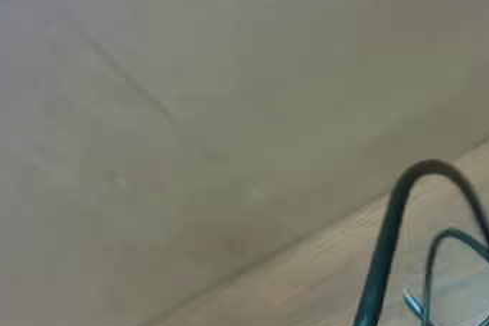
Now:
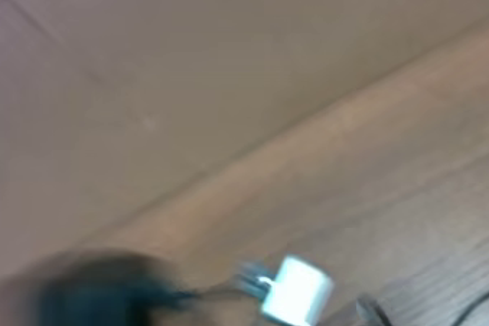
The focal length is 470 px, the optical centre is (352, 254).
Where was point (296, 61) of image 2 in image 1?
[392, 134]
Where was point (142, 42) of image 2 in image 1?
[254, 124]
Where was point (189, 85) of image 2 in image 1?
[292, 160]
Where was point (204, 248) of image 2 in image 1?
[298, 311]
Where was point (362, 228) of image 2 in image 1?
[457, 297]
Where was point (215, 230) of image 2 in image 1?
[309, 293]
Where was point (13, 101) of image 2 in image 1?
[142, 179]
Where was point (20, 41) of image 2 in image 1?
[154, 129]
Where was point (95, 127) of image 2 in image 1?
[208, 199]
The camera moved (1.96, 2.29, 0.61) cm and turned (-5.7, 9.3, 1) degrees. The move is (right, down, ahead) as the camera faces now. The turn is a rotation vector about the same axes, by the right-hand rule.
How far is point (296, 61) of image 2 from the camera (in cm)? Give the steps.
Same point in image 1: (392, 134)
Lens distortion: small
Without the rotation = (392, 134) rotated by (5.7, -9.3, -1) degrees = (313, 83)
Shift in y = 83 - 61 = 22 px
Pixels from centre = 83 - 254 = -171 px
Depth = (focal length · move down - pixels from centre · move ahead) / shift = (470 · 2.29 - (-171) · 0.61) / 22 = (1076.3 - (-104.31)) / 22 = 1180.61 / 22 = 53.7 cm
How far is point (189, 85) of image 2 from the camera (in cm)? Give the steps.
Same point in image 1: (292, 160)
Lens distortion: small
Without the rotation = (292, 160) rotated by (5.7, -9.3, -1) degrees = (207, 108)
Shift in y = 108 - 85 = 23 px
Pixels from centre = 108 - 254 = -146 px
Depth = (focal length · move down - pixels from centre · move ahead) / shift = (470 · 2.29 - (-146) · 0.61) / 23 = (1076.3 - (-89.06)) / 23 = 1165.36 / 23 = 50.7 cm
